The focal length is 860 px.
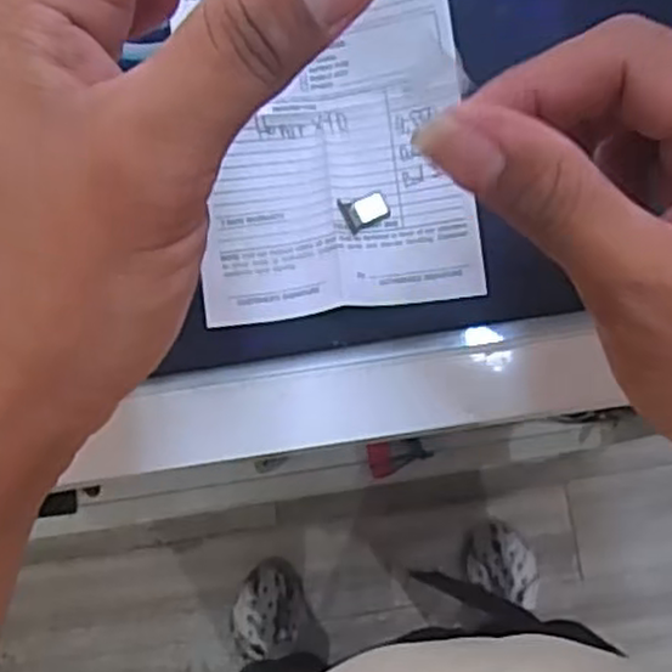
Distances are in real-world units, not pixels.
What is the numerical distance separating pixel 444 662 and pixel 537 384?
13.1cm

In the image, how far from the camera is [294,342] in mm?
316

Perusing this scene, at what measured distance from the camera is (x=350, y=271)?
1.032ft

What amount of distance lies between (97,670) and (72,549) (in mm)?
190

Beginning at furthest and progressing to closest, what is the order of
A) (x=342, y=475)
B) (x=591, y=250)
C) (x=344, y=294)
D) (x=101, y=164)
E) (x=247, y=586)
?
(x=247, y=586), (x=342, y=475), (x=344, y=294), (x=591, y=250), (x=101, y=164)

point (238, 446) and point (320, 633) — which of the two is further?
point (320, 633)

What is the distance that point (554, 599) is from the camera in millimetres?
1322

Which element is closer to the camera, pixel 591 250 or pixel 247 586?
pixel 591 250

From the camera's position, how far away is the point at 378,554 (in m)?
1.321

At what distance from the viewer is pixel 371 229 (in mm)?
318

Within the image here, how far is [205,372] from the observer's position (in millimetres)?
311

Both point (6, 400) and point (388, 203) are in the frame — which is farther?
point (388, 203)

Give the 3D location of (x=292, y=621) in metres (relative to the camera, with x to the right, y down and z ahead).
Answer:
(-0.066, 0.433, 1.288)

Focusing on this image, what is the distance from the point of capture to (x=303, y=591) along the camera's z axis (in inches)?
51.58

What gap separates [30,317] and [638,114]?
5.58 inches

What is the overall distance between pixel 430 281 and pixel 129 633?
46.93 inches

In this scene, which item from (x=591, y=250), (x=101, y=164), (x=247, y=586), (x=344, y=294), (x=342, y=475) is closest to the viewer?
(x=101, y=164)

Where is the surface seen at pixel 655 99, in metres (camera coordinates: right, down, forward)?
(0.073, -0.054, 0.197)

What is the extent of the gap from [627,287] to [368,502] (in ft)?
3.817

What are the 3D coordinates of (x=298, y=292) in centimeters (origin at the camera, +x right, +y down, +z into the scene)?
(-1.4, -1.6, 31.5)

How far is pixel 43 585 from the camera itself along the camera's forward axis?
52.64 inches

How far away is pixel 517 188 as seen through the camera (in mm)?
198

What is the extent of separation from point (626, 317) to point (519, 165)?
4.3 centimetres
